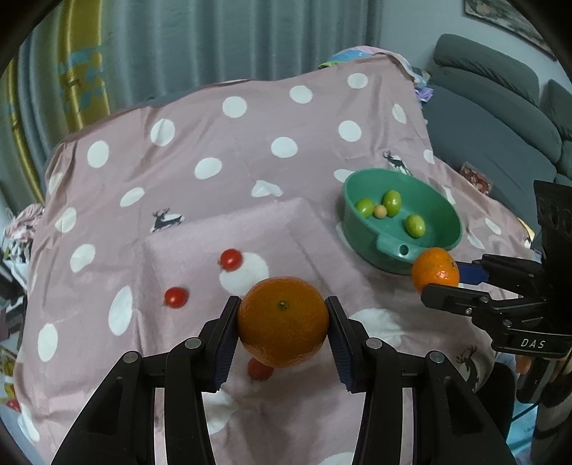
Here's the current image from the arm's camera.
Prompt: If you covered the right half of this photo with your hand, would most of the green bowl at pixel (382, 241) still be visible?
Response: no

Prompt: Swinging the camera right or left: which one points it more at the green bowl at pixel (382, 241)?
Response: right

